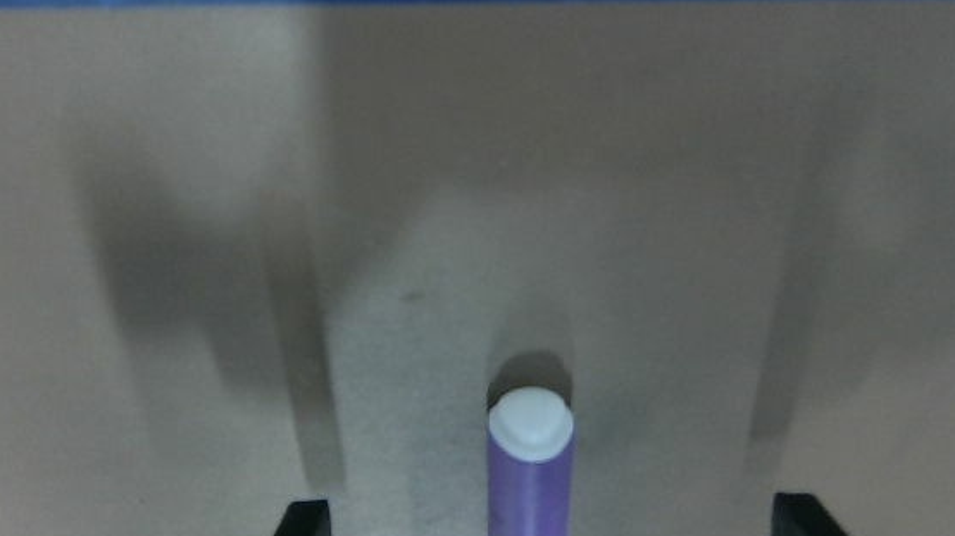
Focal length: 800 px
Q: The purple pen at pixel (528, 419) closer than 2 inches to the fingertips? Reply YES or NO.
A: YES
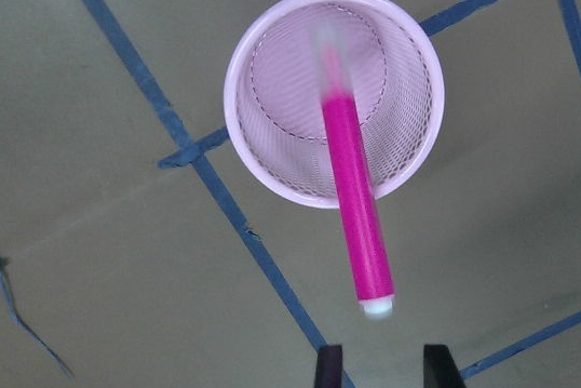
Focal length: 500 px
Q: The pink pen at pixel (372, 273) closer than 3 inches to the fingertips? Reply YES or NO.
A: YES
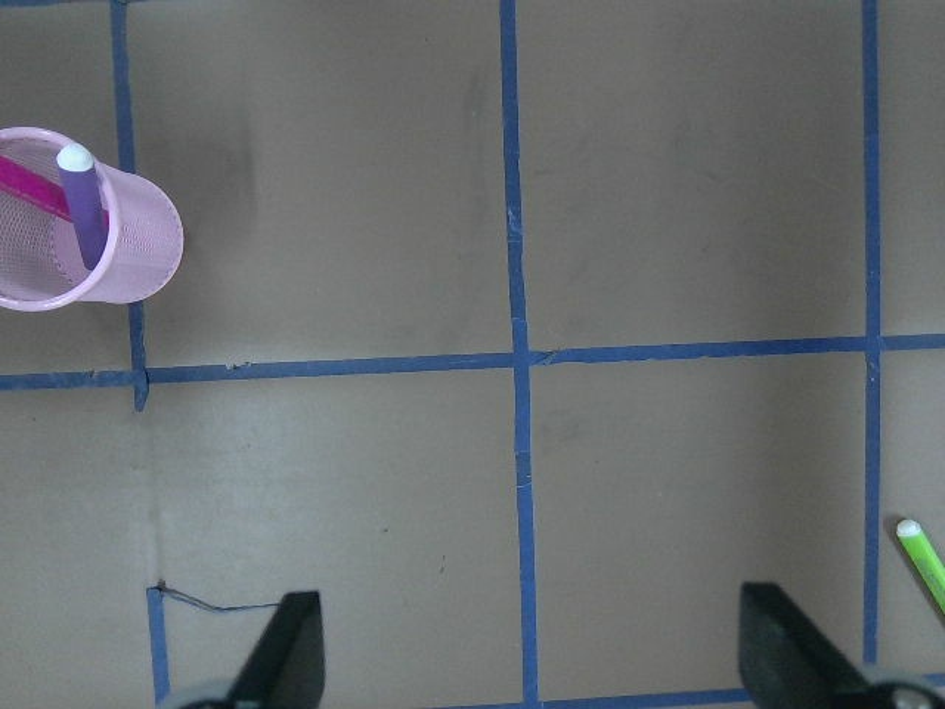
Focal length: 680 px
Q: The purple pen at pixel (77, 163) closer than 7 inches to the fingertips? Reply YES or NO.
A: NO
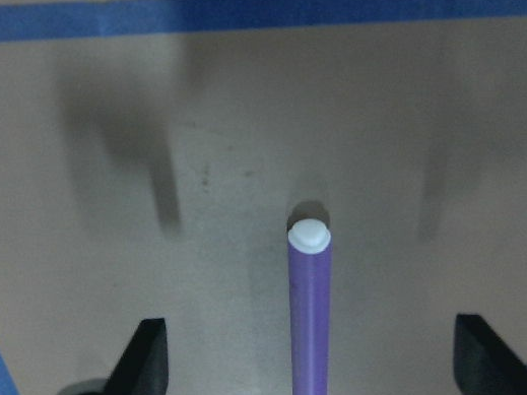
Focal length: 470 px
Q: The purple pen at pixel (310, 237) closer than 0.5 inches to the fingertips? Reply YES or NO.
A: NO
